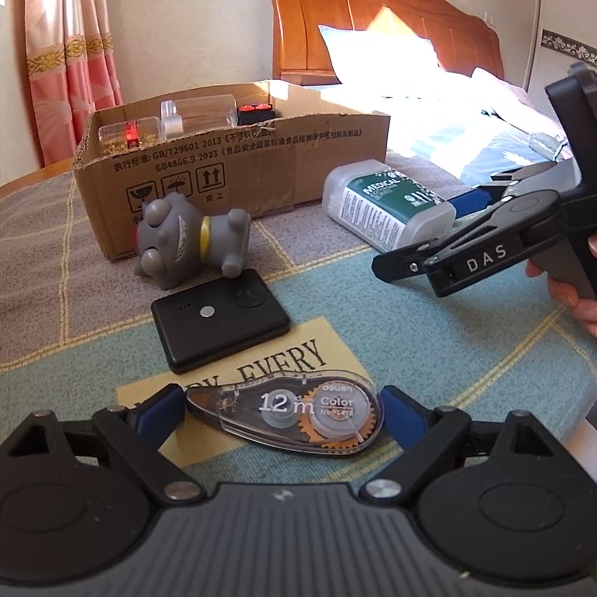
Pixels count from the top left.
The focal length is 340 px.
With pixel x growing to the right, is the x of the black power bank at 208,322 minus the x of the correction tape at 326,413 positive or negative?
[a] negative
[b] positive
a
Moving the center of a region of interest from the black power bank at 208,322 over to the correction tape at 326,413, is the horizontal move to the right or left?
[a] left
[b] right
b
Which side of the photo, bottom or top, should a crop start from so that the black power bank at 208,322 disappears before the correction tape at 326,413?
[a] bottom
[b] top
b
